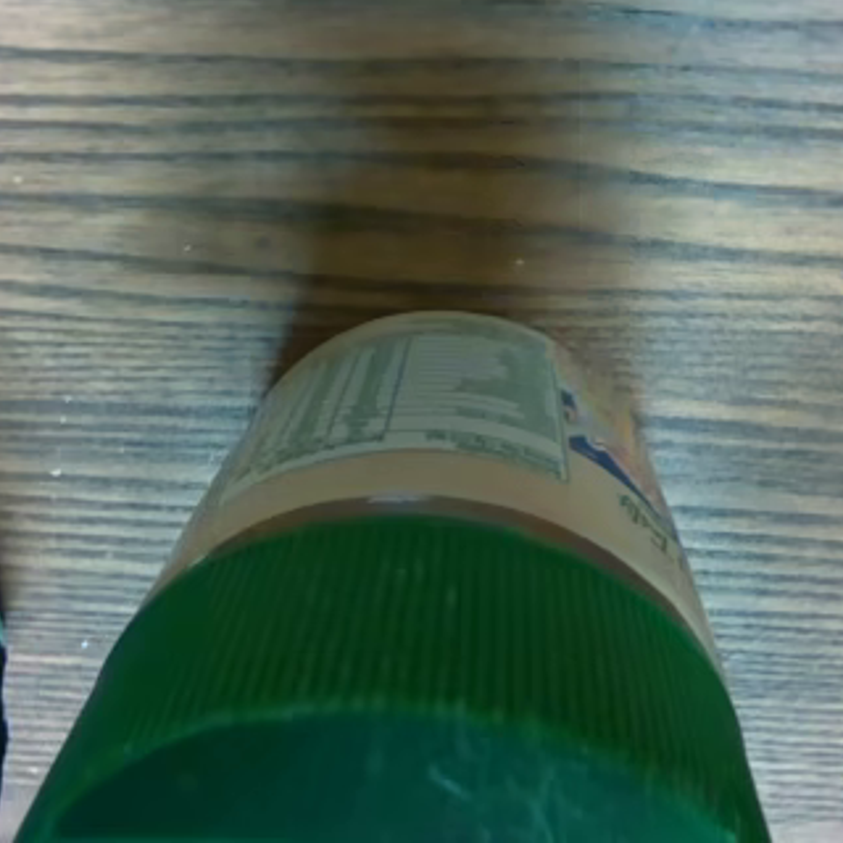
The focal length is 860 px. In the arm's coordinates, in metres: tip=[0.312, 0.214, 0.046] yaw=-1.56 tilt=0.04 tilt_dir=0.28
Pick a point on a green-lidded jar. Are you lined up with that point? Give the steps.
Green-lidded jar: at (412, 667)
Where the gripper would land: (458, 454)
Offset right in the picture ≈ -0.002 m
Offset up in the picture ≈ 0.025 m, after correcting for the viewing angle (in raw pixels, the point is below the landing spot)
Picture right, in the arm's axes = (cos(yaw), sin(yaw)) = (cos(-1.56), sin(-1.56)) = (0.011, -1.000)
Picture up, in the arm's axes = (-sin(yaw), cos(yaw)) = (1.000, 0.011)
Move = offset right × picture right + offset up × picture up = -0.002 × (0.011, -1.000) + 0.025 × (1.000, 0.011) = (0.025, 0.002) m
Target = tip + move = (0.312, 0.214) + (0.025, 0.002) = (0.337, 0.216) m
Length of the move = √(0.025² + 0.002²) = 0.025 m
Lined up (within 0.02 m)? 0.025 ≥ 0.02, so no
